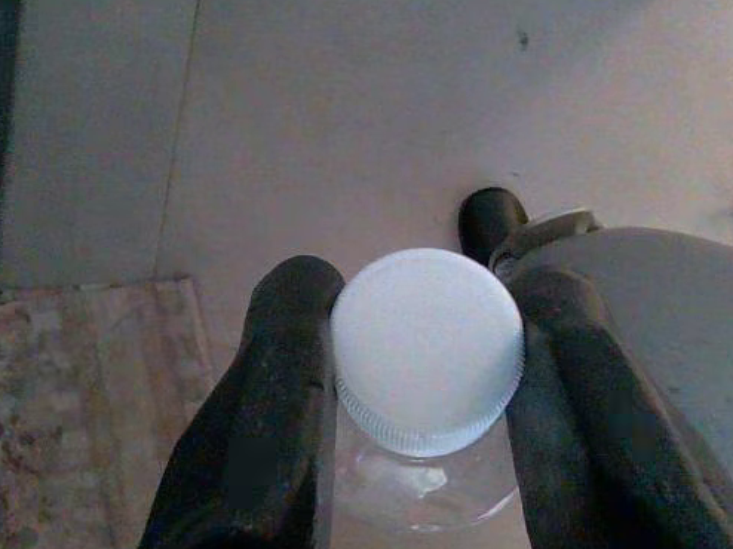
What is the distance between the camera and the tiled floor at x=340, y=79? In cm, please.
roughly 60.4 cm
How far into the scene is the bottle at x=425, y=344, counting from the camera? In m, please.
roughly 0.085 m
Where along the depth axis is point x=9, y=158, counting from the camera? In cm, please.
roughly 65.8 cm
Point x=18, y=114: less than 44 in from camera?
yep
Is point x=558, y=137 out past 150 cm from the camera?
nope
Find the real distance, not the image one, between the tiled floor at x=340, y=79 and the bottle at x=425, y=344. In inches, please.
roughly 22.0 in
